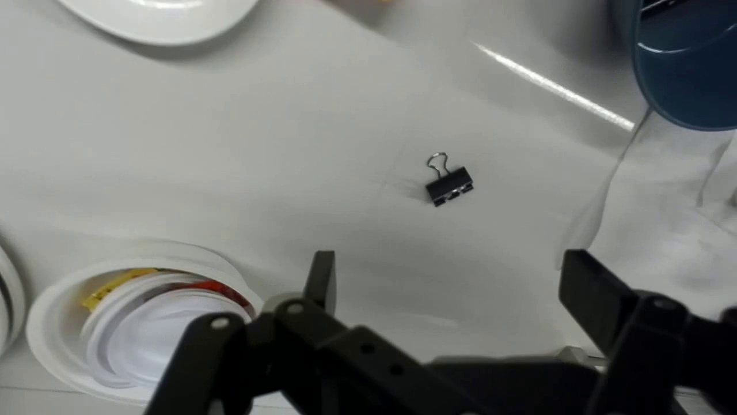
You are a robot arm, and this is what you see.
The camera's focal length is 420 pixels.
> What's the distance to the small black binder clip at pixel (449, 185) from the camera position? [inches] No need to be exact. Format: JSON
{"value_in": 12}
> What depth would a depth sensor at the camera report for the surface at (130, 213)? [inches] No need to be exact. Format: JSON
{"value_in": 12}
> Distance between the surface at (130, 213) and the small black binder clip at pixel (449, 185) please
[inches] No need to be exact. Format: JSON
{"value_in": 9}
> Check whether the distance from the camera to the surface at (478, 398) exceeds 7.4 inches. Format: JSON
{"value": false}
